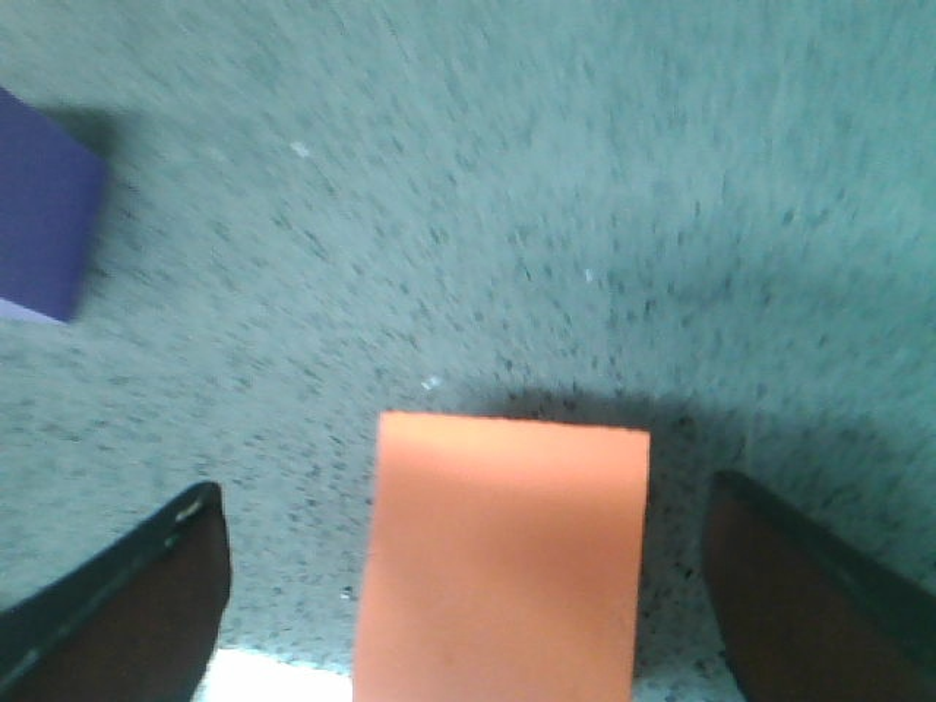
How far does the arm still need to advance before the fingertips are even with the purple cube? ~13.8 centimeters
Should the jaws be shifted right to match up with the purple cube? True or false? false
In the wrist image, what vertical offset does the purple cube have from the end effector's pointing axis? up 3.5 centimeters
